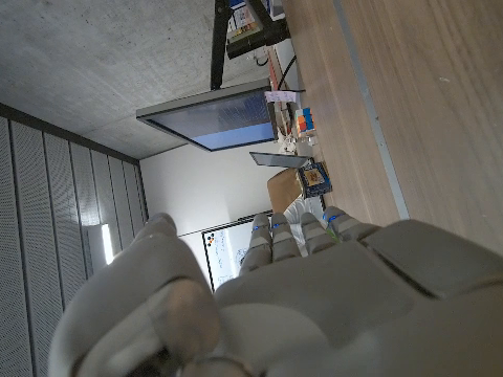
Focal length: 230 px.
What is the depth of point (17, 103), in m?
1.38
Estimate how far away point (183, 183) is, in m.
2.49
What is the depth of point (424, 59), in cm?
16.1
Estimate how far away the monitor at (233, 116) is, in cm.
75.3
